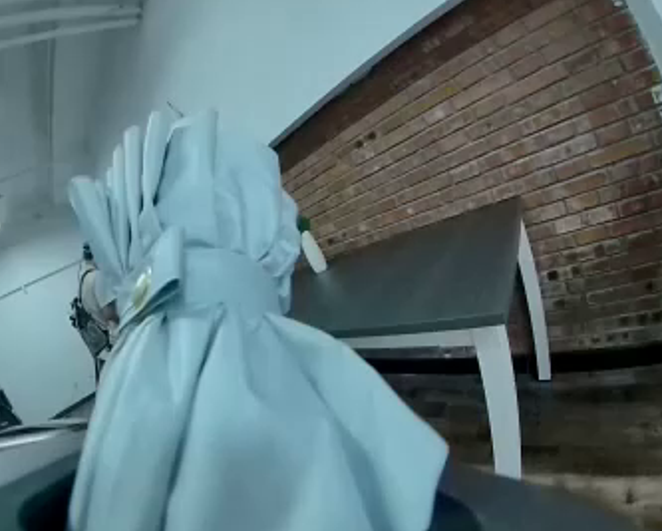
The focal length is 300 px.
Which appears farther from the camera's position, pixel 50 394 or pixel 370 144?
pixel 50 394

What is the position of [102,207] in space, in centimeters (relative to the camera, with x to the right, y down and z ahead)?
(-8.2, -2.4, 8.9)

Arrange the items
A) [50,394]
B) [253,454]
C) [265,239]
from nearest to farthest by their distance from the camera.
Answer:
[253,454], [265,239], [50,394]

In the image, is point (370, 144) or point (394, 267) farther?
point (370, 144)

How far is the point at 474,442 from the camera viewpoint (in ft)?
3.672

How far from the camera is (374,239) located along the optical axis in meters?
1.549

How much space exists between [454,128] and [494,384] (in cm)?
95.5

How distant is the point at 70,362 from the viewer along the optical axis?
3226mm

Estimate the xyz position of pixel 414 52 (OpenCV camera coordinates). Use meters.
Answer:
(0.370, -0.813, 1.102)

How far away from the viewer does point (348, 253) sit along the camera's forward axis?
1.623m

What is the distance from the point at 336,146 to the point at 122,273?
1.484 m

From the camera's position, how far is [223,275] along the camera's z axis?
3.86 inches

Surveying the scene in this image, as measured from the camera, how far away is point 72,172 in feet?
10.044

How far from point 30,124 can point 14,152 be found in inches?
17.76

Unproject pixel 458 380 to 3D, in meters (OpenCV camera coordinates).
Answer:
(0.667, 0.560, 1.514)

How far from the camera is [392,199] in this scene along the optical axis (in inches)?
55.82

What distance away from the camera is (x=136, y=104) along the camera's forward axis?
1.940 m

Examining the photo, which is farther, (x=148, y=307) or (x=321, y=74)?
(x=321, y=74)

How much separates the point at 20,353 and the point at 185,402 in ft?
16.889

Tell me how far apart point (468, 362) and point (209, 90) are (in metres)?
2.066

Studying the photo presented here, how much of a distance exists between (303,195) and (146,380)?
1.670m

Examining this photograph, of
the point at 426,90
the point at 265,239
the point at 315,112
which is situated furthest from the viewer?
the point at 315,112

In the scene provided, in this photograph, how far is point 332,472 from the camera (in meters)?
0.073
